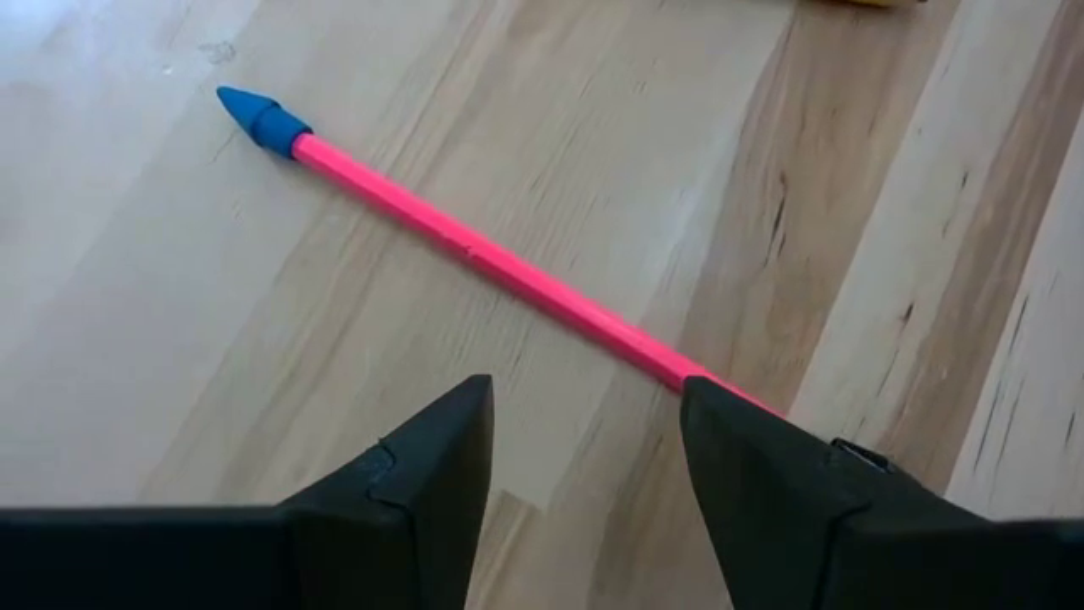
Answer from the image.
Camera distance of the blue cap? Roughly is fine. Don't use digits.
Fourteen centimetres.
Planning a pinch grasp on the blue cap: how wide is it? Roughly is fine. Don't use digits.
One centimetre.
